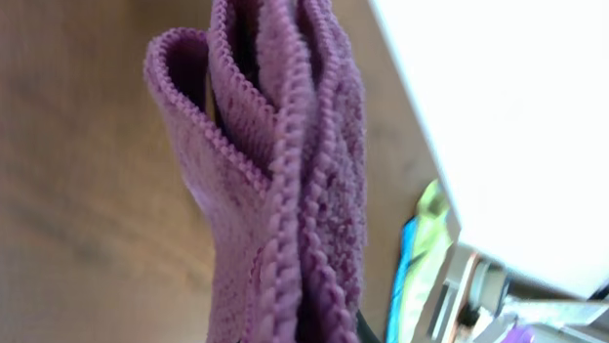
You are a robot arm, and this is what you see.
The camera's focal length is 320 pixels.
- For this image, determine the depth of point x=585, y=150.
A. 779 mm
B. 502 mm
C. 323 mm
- B. 502 mm
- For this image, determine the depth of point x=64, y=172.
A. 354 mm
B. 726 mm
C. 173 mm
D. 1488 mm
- C. 173 mm
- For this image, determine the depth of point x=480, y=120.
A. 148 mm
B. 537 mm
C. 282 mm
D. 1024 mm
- B. 537 mm
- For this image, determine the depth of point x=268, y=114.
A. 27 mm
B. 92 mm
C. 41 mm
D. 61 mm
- B. 92 mm
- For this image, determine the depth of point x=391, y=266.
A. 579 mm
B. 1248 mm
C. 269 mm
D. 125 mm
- A. 579 mm
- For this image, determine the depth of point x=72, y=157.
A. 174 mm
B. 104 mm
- A. 174 mm
